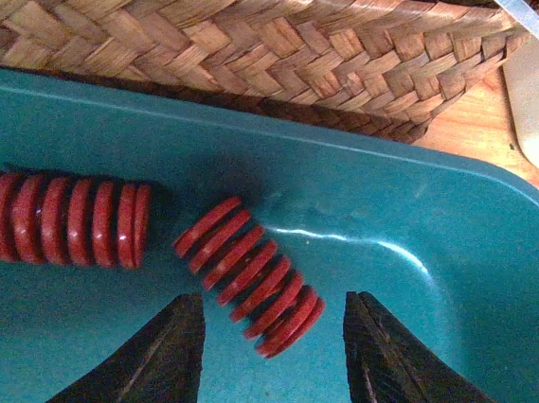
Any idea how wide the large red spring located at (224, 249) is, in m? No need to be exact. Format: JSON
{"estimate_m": 0.03}
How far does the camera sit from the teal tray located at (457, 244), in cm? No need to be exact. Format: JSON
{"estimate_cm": 14}
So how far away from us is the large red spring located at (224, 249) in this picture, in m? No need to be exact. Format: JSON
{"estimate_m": 0.13}
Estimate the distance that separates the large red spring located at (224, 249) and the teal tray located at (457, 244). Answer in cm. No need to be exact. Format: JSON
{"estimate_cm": 9}
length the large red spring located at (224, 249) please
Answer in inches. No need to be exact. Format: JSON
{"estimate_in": 2}
